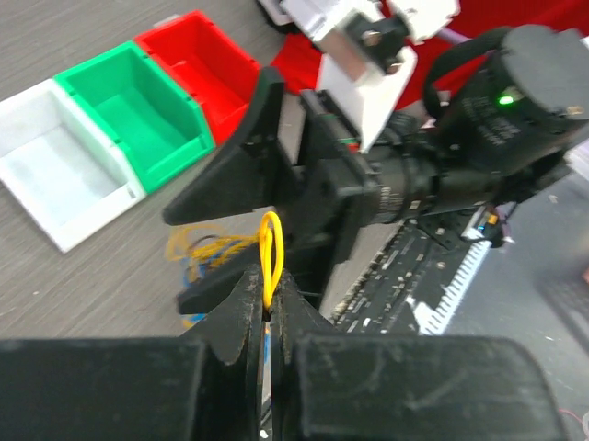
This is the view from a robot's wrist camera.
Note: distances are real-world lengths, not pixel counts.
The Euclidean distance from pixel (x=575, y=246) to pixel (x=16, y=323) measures 861 millimeters.
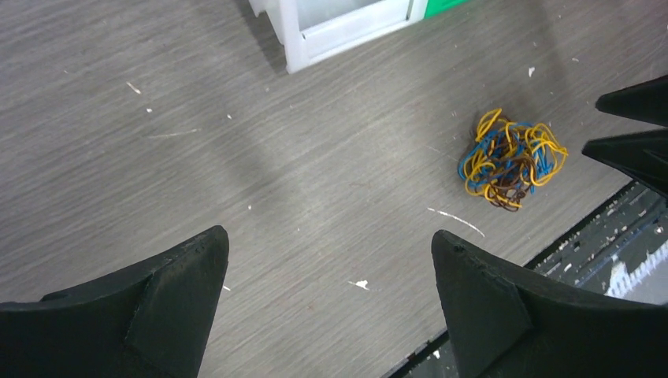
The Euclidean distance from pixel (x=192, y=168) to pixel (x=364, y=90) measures 156 millimeters.
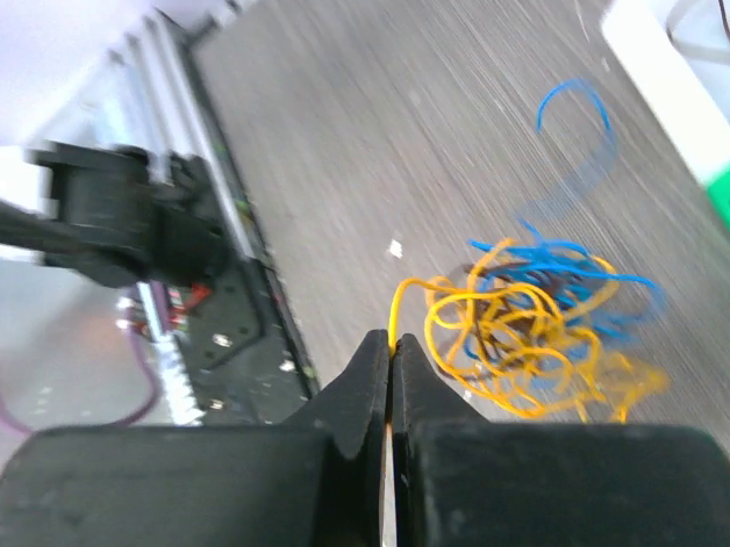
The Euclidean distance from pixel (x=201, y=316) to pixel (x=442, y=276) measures 218 millimeters.
